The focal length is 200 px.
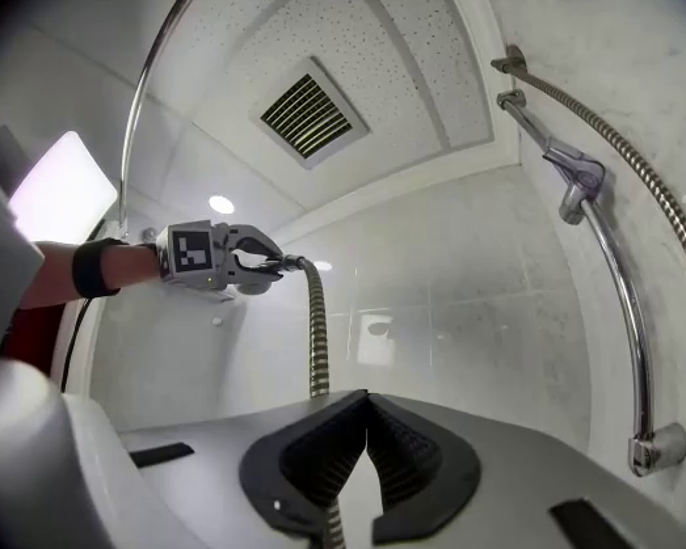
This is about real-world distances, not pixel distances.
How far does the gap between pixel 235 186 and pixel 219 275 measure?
674 millimetres

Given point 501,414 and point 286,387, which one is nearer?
point 501,414

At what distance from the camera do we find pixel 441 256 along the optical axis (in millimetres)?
476

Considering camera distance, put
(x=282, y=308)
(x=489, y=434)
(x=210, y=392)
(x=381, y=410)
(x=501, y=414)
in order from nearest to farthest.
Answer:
(x=489, y=434)
(x=381, y=410)
(x=501, y=414)
(x=282, y=308)
(x=210, y=392)

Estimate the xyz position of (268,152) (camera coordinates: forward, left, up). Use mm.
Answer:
(616, 260, 414)

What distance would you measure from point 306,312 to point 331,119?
2.057ft

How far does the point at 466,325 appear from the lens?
0.373 m

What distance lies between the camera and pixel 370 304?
0.555 metres

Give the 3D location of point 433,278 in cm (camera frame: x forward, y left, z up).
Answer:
(46.6, -22.8, -0.8)

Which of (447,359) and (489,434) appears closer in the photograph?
(489,434)

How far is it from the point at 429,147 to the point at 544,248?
0.436 metres

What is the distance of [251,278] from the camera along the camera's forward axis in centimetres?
33.1

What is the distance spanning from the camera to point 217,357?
100.8 centimetres

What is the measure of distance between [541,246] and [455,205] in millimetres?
259

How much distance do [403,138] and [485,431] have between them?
0.671m

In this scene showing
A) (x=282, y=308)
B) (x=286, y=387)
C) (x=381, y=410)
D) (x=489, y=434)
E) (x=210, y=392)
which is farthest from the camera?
(x=210, y=392)

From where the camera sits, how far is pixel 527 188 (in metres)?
0.379

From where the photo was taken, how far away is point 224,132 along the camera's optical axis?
1.777 feet

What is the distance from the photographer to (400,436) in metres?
0.069

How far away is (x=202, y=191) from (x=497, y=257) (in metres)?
1.124

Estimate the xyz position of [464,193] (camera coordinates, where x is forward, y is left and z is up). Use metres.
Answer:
(0.499, -0.351, 0.248)

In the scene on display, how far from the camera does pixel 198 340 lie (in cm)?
95.9

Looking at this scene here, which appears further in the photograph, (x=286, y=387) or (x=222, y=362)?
(x=222, y=362)
